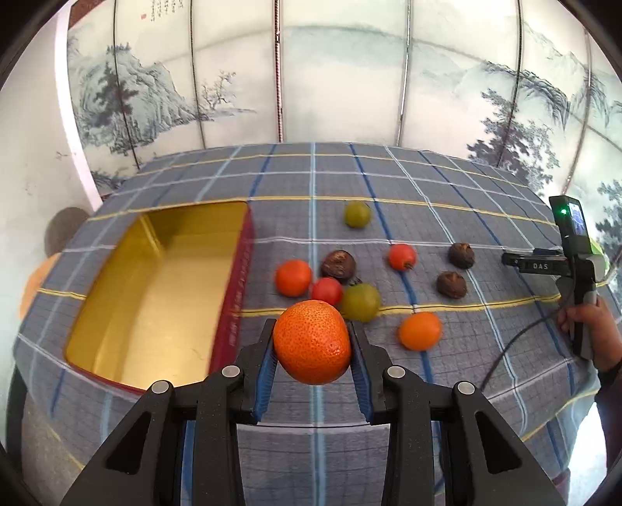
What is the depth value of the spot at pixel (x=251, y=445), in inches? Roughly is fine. ~5 inches
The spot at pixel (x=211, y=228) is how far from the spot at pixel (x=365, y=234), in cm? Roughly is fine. ~21 centimeters
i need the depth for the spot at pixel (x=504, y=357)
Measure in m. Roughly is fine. ~0.18 meters
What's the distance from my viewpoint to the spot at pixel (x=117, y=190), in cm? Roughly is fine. ~47 centimeters
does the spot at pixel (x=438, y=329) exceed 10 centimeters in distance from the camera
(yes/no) yes
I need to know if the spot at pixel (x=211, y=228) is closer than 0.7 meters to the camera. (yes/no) yes
